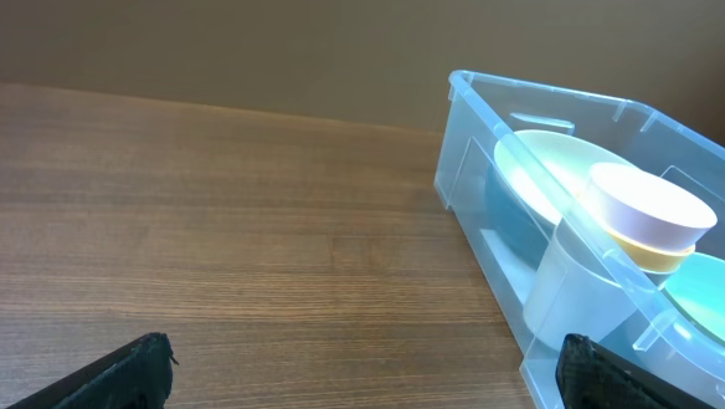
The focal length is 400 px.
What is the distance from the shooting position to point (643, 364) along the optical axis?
0.198 m

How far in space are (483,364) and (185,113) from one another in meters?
0.473

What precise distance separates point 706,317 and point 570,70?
16.76 inches

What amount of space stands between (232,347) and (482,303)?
20.9 centimetres

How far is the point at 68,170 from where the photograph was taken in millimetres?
398

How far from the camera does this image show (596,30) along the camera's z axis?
0.597m

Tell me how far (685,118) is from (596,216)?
0.648m

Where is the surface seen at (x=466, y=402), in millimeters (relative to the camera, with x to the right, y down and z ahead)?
(71, 135, 270)

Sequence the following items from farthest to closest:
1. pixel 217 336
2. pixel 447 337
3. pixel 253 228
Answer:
pixel 253 228
pixel 447 337
pixel 217 336

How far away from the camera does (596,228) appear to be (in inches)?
9.19

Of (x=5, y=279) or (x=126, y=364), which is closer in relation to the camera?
(x=126, y=364)

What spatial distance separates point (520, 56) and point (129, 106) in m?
0.557

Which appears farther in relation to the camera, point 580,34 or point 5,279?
point 580,34

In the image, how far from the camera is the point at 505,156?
1.104 feet

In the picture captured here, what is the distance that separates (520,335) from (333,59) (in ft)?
1.413

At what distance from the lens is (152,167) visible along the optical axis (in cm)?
42.9

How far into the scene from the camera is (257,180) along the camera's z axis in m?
0.443

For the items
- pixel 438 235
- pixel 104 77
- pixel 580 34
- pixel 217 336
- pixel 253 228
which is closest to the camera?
pixel 217 336

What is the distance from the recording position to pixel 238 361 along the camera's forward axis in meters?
0.265

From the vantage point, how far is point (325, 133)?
570 mm

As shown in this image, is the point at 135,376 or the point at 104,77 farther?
the point at 104,77

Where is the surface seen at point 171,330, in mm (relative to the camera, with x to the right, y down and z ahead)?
(-130, 86, 275)

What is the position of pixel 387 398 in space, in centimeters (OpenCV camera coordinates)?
(1.7, 12.8, 26.3)
